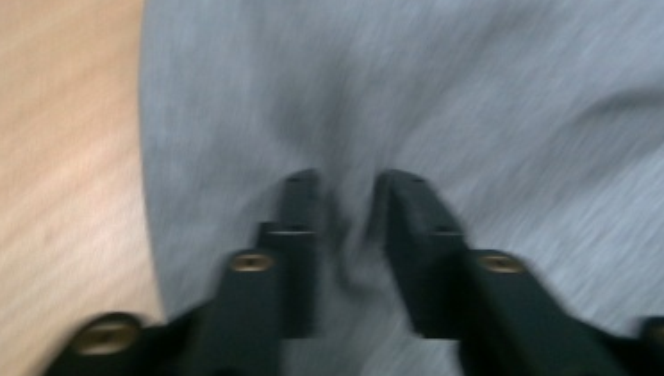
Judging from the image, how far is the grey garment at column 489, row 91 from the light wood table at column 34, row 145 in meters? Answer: 0.160 m
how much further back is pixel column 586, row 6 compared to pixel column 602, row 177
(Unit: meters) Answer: 0.030 m
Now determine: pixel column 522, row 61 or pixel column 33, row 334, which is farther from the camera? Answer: Pixel column 522, row 61
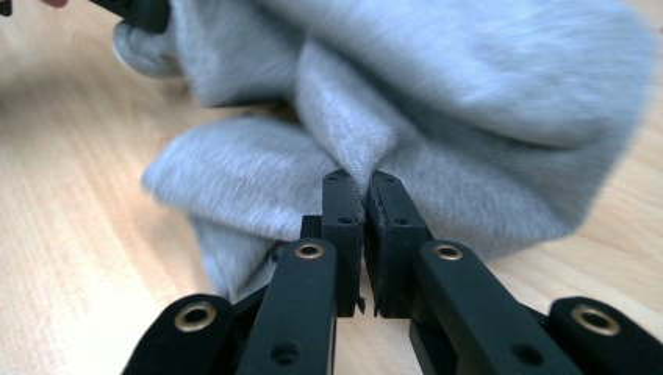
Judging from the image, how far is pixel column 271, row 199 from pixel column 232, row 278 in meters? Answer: 0.035 m
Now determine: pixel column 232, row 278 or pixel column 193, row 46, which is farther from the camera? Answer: Pixel column 193, row 46
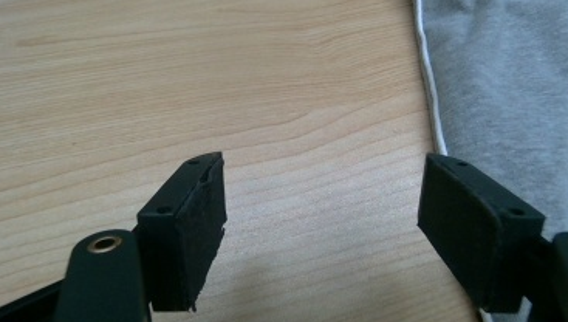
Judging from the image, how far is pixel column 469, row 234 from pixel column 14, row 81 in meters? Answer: 0.220 m
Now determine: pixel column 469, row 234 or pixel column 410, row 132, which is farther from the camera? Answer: Pixel column 410, row 132
